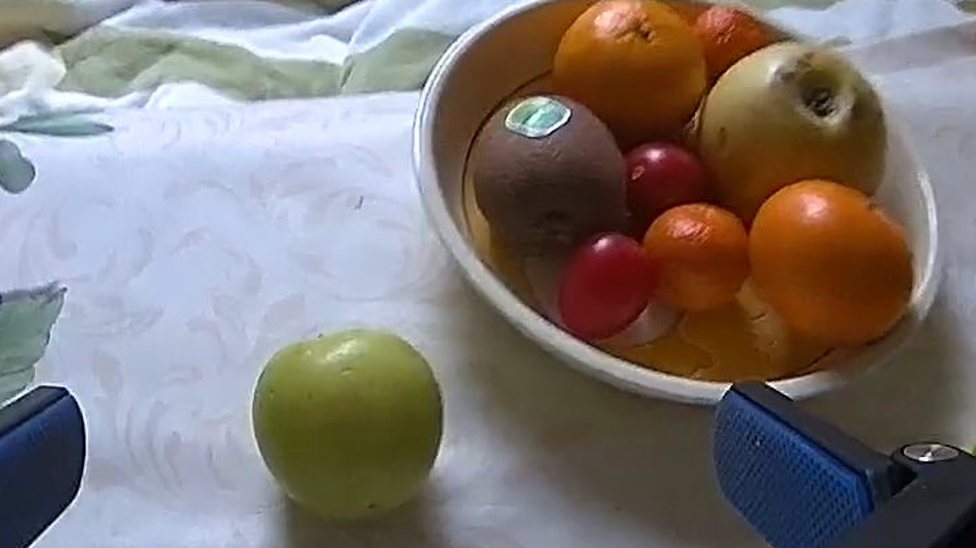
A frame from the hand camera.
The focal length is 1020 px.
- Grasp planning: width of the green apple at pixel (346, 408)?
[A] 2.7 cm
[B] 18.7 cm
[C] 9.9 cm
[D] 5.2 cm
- [D]
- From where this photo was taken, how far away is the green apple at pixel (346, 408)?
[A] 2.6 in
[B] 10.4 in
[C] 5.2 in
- [B]
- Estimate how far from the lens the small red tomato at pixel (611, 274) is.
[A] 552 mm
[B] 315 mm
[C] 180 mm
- [B]
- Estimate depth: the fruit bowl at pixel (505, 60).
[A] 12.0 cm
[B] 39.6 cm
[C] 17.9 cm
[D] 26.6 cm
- [B]
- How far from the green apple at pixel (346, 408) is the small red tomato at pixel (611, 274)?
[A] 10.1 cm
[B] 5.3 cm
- [A]
